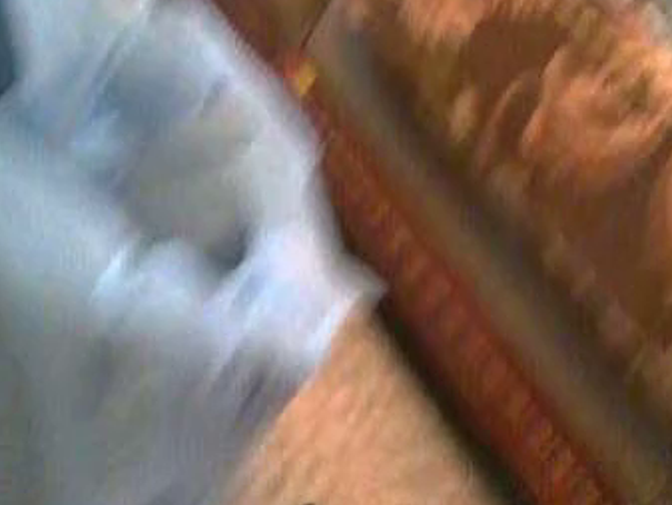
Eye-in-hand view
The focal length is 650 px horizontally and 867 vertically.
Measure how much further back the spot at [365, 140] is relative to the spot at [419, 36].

It's 14.3 cm farther away.

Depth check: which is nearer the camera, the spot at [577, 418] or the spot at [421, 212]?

The spot at [577, 418], by the look of it.

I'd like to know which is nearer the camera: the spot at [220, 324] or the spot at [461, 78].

That's the spot at [220, 324].

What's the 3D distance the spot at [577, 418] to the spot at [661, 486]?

About 10.8 cm apart.

